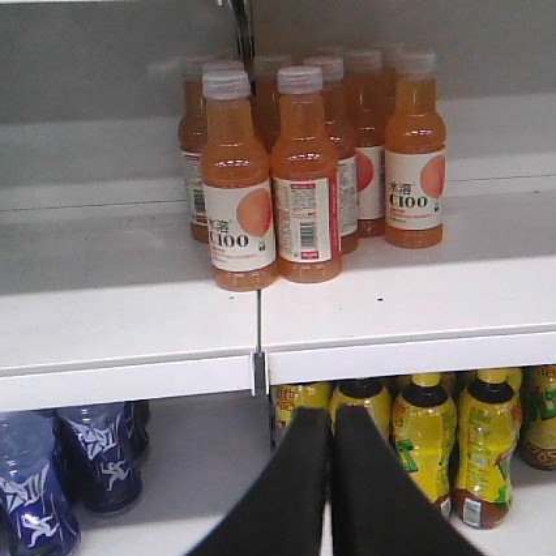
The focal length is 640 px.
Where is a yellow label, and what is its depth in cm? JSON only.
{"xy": [487, 427], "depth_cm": 66.4}
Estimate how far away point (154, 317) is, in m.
0.581
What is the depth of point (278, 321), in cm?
56.7
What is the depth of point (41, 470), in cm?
65.2
